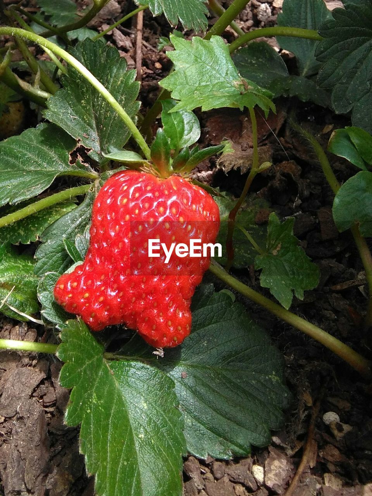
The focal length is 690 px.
> The strawberry stem located at (243, 193), length end to end? (in centimeters) Leave out the unit.
4.1
